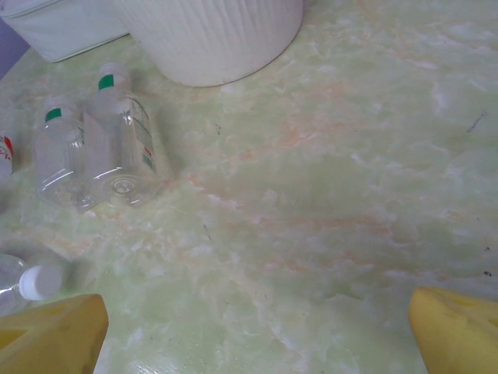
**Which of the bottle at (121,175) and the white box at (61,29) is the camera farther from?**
The white box

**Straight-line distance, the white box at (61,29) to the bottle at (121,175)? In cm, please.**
35.4 cm

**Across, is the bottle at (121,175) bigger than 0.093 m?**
No

